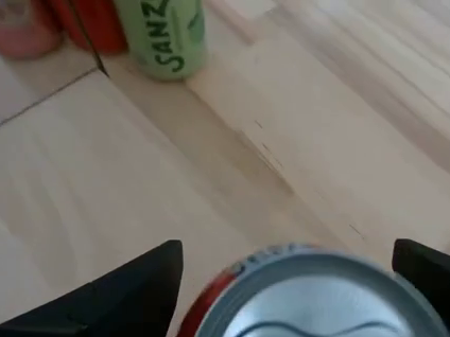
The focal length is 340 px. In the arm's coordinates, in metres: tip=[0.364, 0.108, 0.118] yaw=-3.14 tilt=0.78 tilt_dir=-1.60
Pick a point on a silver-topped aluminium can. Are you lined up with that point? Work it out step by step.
Silver-topped aluminium can: at (303, 317)
Where the gripper would land, going straight down: (269, 302)
Gap right in the image ≈ -0.003 m
Gap up in the image ≈ -0.023 m
Image right, in the arm's axes = (cos(yaw), sin(yaw)) = (cos(-3.14), sin(-3.14)) = (-1.000, -0.002)
Image up, in the arm's axes = (-sin(yaw), cos(yaw)) = (0.002, -1.000)
Move = gap right * image right + gap up * image up = -0.003 * (-1.000, -0.002) + (-0.023) * (0.002, -1.000) = (0.003, 0.023) m
New position = tip + move = (0.364, 0.108) + (0.003, 0.023) = (0.367, 0.131) m
Distance to move = sqrt(0.003^2 + 0.023^2) = 0.023 m
Lined up (within 0.02 m)? 0.023 >= 0.02, so no
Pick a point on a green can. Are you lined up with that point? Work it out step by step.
Green can: at (163, 25)
Where the gripper would land, going straight down: (269, 302)
Gap right in the image ≈ -0.078 m
Gap up in the image ≈ 0.179 m
Image right, in the arm's axes = (cos(yaw), sin(yaw)) = (cos(-3.14), sin(-3.14)) = (-1.000, -0.002)
Image up, in the arm's axes = (-sin(yaw), cos(yaw)) = (0.002, -1.000)
Move = gap right * image right + gap up * image up = -0.078 * (-1.000, -0.002) + 0.179 * (0.002, -1.000) = (0.078, -0.179) m
New position = tip + move = (0.364, 0.108) + (0.078, -0.179) = (0.442, -0.071) m
Distance to move = sqrt(0.078^2 + (-0.179)^2) = 0.195 m
Lined up (within 0.02 m)? 0.195 >= 0.02, so no
